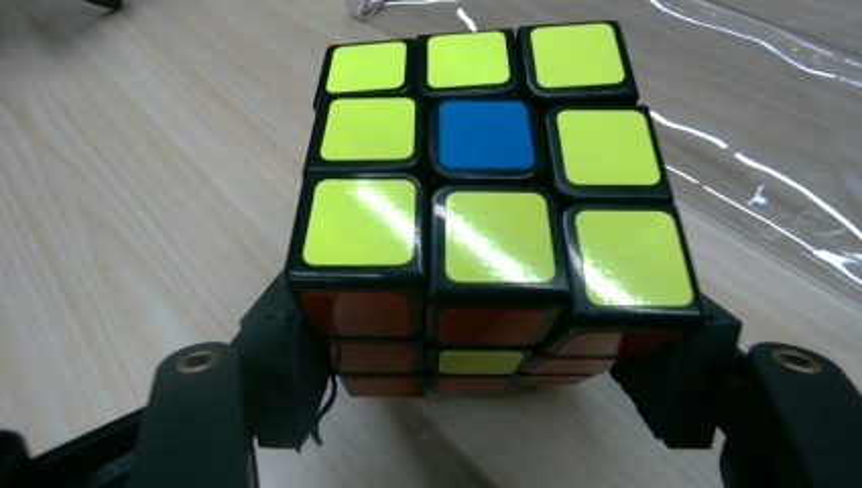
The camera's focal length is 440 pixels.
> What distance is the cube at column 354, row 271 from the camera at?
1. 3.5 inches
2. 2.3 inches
2
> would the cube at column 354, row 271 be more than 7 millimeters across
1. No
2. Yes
2
